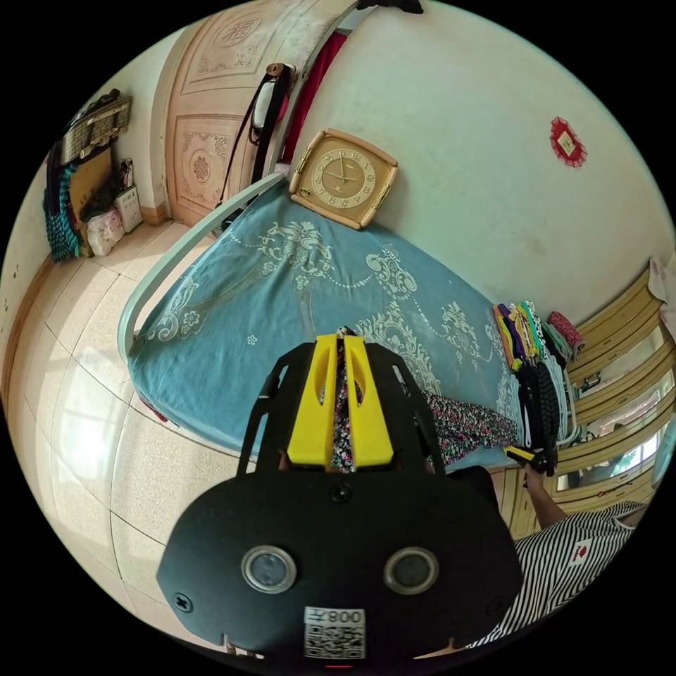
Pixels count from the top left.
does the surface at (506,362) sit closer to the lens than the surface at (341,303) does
no

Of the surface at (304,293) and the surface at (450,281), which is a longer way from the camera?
Ranking the surface at (304,293) and the surface at (450,281) by depth, the farther comes out as the surface at (450,281).

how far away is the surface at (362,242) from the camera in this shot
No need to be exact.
In this image, the depth of the surface at (362,242) is roughly 41 in.

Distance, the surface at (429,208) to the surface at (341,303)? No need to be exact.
The distance of the surface at (429,208) from the surface at (341,303) is about 38 in.

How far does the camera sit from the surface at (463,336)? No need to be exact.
The z-distance from the camera to the surface at (463,336) is 42 in.

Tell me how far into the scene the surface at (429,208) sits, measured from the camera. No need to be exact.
The distance from the camera to the surface at (429,208) is 41 in.

